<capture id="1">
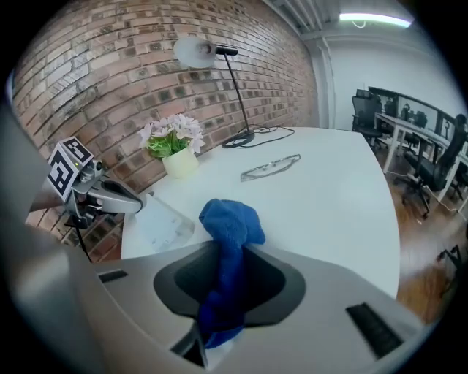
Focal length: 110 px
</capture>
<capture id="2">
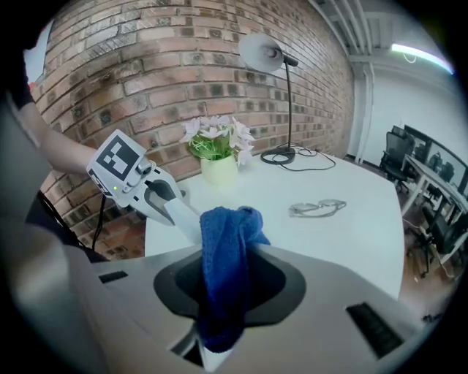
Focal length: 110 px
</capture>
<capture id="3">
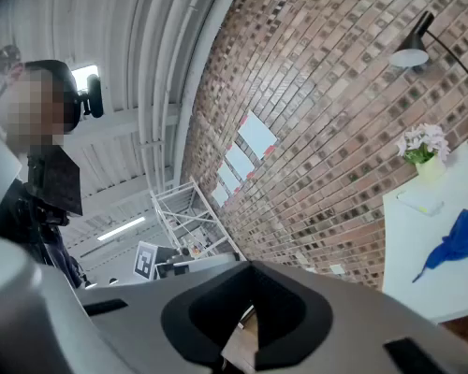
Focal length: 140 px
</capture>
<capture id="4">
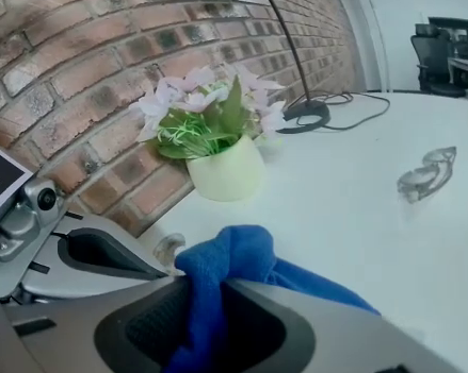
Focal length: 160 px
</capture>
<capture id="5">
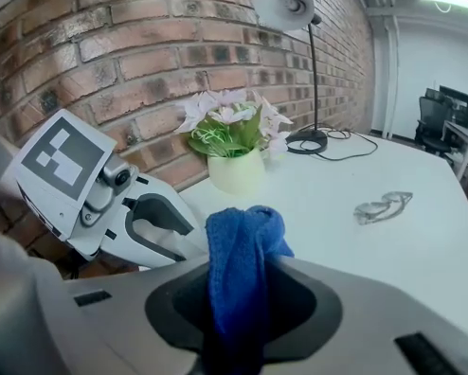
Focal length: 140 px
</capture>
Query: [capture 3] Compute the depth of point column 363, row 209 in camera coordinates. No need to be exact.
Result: Roughly 0.53 m.
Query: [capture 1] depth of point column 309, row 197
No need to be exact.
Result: Somewhere near 0.14 m.
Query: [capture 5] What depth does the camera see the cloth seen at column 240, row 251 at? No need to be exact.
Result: I'd say 0.09 m.
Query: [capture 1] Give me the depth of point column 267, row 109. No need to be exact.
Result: Somewhere near 0.74 m.
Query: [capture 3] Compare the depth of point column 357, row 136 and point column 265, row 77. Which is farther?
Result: I'd go with point column 265, row 77.
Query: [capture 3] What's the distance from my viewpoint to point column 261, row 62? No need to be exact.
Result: 0.67 m, roughly.
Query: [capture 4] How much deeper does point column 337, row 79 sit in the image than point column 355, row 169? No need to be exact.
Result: It's 0.75 m deeper.
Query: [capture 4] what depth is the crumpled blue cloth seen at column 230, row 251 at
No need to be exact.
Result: Approximately 0.11 m.
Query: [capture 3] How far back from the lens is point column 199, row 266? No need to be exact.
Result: That's 0.20 m.
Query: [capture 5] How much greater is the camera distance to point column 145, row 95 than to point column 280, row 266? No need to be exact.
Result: Looks like 0.14 m.
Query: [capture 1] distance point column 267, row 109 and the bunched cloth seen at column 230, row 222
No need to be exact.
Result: Roughly 0.95 m.
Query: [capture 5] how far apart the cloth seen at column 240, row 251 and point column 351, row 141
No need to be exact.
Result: It comes to 0.56 m.
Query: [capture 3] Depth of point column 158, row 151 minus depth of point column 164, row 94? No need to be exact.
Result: The gap is 0.71 m.
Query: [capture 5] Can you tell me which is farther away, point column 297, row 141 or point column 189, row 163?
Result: That would be point column 297, row 141.
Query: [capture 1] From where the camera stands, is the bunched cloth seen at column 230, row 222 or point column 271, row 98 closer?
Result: The bunched cloth seen at column 230, row 222, it seems.
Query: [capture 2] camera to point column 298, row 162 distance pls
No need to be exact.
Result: The depth is 0.41 m.
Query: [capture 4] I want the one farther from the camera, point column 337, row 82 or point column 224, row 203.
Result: Point column 337, row 82 lies farther out.
